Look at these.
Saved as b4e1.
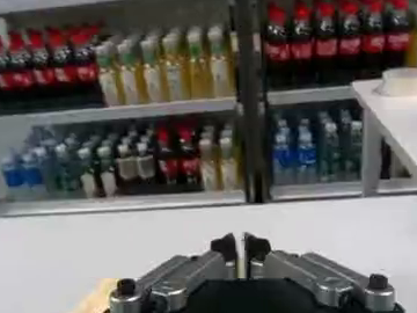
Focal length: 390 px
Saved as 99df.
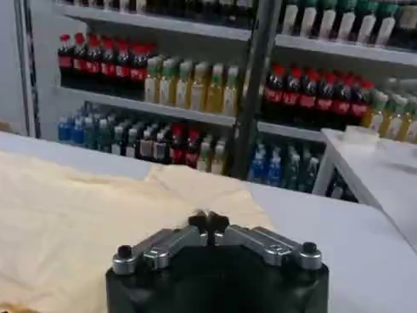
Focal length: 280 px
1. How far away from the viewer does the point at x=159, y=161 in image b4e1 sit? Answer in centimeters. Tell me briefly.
Roughly 132.2 centimetres.
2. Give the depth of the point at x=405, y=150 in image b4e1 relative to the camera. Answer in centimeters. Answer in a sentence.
The camera is 60.1 centimetres from the point at x=405, y=150 in image b4e1.
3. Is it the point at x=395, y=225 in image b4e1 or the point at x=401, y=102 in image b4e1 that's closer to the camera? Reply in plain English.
The point at x=395, y=225 in image b4e1, by the look of it.
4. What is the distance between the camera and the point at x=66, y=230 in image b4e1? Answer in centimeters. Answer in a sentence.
That's 51.0 centimetres.
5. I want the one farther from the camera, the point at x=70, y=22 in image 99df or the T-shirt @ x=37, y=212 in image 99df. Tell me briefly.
Probably the point at x=70, y=22 in image 99df.
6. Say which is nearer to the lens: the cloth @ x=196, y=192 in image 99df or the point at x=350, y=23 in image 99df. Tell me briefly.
The cloth @ x=196, y=192 in image 99df, by the look of it.
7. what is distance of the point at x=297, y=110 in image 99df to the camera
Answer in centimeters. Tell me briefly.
122.5 centimetres, roughly.
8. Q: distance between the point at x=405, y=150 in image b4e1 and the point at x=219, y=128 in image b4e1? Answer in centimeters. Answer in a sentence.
I get 85.6 centimetres.
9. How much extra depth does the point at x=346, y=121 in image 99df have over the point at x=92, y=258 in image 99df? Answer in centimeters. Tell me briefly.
Around 90.2 centimetres, I think.
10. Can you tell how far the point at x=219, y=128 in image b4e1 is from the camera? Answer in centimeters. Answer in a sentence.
I'd say 140.6 centimetres.
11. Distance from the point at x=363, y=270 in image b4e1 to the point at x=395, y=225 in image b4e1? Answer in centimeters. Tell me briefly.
9.1 centimetres or so.
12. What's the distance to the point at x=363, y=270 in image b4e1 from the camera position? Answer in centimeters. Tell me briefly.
About 37.1 centimetres from the camera.
